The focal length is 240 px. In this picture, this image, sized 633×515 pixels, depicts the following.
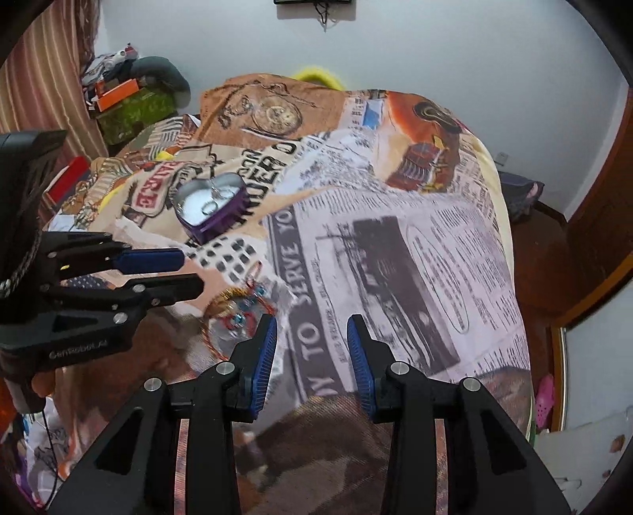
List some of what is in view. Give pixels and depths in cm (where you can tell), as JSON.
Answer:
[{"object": "green box", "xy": [130, 106], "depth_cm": 95.7}, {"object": "bracelets", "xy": [237, 306]}, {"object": "newspaper-print spread", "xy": [395, 238], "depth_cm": 24.7}]

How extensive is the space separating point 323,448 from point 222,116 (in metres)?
0.65

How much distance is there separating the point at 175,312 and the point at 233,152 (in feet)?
1.42

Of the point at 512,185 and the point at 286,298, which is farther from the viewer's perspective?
the point at 512,185

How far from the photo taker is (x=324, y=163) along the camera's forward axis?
34.4 centimetres

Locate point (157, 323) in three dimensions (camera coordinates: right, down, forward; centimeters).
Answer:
(-11.8, 4.8, 16.0)

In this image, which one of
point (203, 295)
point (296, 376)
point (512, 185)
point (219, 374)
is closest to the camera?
point (219, 374)

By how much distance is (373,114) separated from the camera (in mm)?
578

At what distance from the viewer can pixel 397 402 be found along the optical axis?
0.07 meters

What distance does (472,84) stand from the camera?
821mm

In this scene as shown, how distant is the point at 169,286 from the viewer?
0.436 feet

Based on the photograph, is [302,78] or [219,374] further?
[302,78]

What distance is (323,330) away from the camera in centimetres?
17.3

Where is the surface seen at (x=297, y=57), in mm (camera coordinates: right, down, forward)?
(-59, -1121, 995)

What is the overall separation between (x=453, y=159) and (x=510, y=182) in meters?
1.02

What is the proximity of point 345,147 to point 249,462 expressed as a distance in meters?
0.44

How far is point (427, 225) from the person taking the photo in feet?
0.86

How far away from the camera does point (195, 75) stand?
44.79 inches
